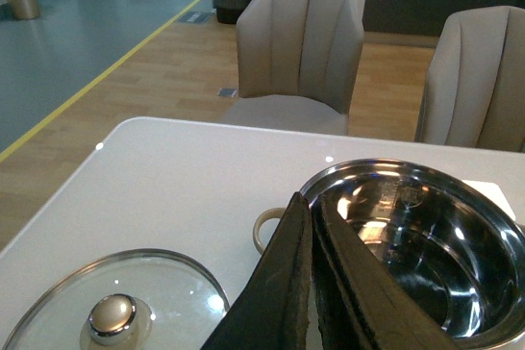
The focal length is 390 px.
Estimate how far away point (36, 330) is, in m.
0.428
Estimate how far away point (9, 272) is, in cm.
49.4
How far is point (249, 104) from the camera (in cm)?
154.9
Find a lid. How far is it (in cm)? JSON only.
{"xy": [135, 299], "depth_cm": 40.5}
